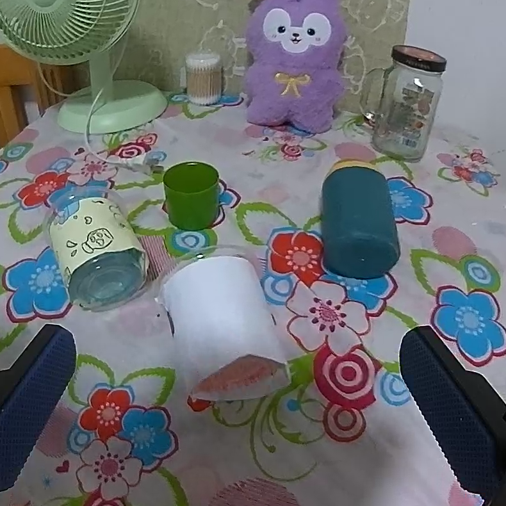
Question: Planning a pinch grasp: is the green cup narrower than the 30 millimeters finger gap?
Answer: Nope

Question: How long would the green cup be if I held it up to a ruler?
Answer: 69 millimeters

